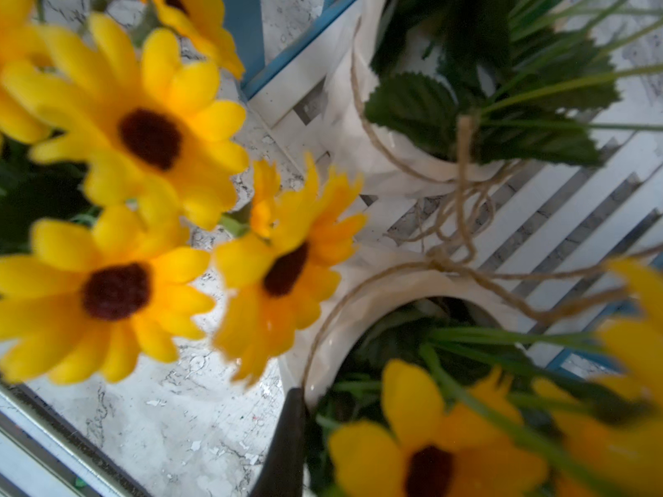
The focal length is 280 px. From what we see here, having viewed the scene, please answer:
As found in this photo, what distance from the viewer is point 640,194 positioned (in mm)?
227

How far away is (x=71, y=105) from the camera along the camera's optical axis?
44mm

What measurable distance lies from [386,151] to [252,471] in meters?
0.229

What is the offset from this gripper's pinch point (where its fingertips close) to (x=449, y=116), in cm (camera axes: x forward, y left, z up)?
(1.6, -5.2, 9.8)

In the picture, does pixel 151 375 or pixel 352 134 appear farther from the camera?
pixel 151 375

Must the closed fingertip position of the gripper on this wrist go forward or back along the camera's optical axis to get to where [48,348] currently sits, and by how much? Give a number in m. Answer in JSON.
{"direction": "back", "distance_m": 0.048}

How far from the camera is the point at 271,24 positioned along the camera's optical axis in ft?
0.569

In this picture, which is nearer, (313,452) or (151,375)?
(313,452)

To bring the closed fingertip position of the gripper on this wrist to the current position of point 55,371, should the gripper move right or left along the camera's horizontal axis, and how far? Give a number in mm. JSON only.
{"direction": "left", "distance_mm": 47}

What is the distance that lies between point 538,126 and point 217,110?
0.105m

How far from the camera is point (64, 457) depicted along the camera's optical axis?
174 millimetres

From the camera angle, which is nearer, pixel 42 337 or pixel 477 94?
pixel 42 337

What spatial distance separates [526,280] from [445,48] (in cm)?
17.5

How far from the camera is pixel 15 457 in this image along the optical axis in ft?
0.549

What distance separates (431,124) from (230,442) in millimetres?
228

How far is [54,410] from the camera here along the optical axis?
17.4 cm

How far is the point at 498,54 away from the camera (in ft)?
0.322

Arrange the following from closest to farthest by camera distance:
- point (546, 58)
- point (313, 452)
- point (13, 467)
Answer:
point (313, 452) < point (546, 58) < point (13, 467)

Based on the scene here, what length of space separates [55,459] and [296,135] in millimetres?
261

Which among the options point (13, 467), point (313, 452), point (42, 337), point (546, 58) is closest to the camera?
point (42, 337)

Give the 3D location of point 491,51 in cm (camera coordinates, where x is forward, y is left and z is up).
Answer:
(10.0, -5.4, 6.3)

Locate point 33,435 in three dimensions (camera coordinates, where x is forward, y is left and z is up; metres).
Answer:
(0.168, 0.196, -0.115)

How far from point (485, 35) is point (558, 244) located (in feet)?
0.603

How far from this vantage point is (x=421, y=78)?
0.344 feet

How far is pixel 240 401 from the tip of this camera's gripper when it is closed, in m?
0.131

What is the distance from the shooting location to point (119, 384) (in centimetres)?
18.1

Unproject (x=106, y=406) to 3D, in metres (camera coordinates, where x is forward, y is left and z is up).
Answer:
(0.180, 0.155, -0.101)
